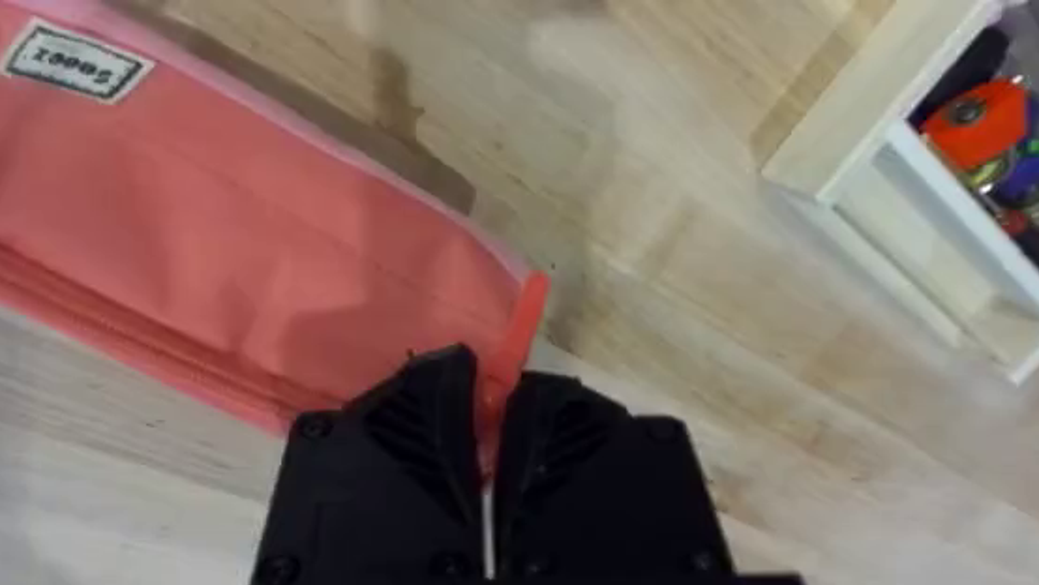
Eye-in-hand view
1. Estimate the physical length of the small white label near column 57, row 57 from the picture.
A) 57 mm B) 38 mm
B)
